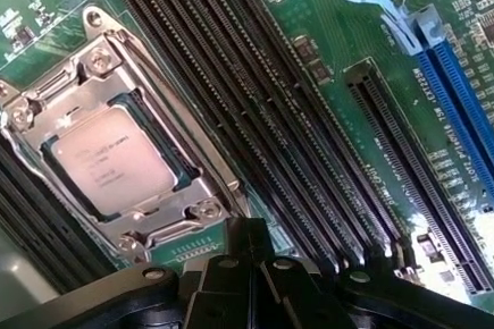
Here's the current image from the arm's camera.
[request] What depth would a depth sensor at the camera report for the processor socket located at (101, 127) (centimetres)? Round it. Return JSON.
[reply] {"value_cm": 17}
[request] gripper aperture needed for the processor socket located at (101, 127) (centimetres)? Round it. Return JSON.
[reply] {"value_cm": 8}
